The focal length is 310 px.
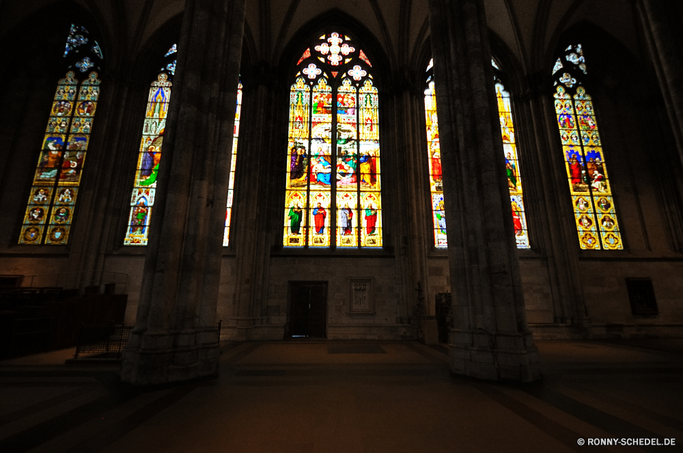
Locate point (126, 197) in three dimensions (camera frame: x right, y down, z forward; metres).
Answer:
(-8.29, -1.12, 11.92)

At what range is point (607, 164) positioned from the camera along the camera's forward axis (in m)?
13.2

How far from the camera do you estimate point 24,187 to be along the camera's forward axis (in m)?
11.6

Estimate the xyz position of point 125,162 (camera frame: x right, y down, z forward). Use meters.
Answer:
(-8.42, -2.51, 12.03)

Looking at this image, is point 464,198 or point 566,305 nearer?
point 464,198

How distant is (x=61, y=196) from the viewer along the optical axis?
1173 centimetres

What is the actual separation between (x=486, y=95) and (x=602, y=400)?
5191 mm

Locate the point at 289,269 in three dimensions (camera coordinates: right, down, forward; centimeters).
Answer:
(-192, 159, 1151)

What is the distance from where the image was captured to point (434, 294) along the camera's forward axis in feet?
37.4

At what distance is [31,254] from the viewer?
427 inches

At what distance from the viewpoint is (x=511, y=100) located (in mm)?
13773

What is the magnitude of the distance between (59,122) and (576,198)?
70.2 ft

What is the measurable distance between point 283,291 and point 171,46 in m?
11.8

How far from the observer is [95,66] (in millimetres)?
13242

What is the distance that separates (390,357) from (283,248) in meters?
6.12

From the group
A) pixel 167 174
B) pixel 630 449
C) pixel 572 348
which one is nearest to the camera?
pixel 630 449

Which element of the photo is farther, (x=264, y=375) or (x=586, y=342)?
(x=586, y=342)

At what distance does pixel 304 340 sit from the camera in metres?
10.5

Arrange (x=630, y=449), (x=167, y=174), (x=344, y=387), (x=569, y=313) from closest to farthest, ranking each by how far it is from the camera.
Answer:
(x=630, y=449) → (x=344, y=387) → (x=167, y=174) → (x=569, y=313)

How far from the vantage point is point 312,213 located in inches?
481

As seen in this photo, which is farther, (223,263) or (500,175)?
(223,263)

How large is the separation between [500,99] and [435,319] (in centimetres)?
1041

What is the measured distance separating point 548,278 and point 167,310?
12706mm
